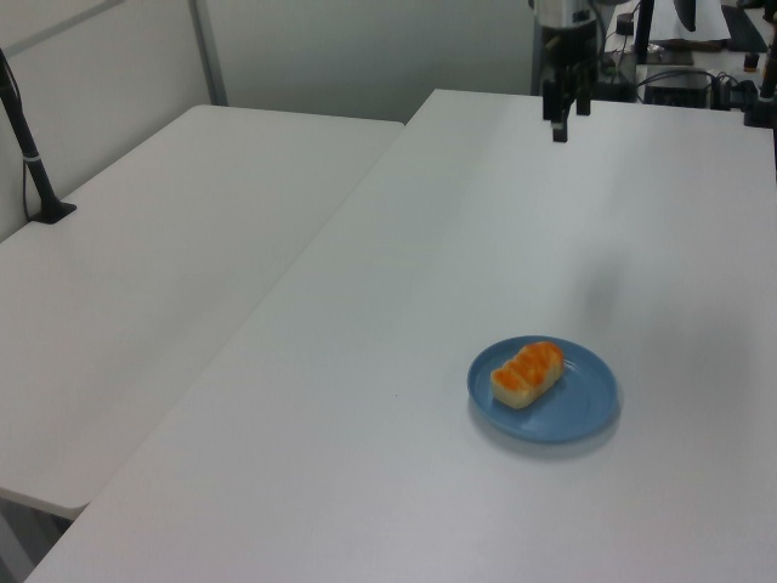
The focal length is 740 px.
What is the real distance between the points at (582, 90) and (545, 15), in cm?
17.1
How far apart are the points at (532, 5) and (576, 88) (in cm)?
13.6
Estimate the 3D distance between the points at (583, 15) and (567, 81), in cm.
9.9
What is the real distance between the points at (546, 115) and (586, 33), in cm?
12.2
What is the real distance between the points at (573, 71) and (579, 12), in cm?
9.4
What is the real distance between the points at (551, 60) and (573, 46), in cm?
3.8
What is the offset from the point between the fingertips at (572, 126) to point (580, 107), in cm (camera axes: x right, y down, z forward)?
1.9, -3.5, 2.1
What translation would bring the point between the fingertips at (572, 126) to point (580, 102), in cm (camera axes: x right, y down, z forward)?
1.7, -4.2, 1.6
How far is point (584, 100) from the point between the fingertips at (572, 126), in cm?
5.0
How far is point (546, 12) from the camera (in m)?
1.011
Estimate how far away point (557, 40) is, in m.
1.034
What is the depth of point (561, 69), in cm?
105.4
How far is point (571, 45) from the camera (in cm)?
102.9
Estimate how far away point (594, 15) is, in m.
1.008
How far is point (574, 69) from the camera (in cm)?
107.2
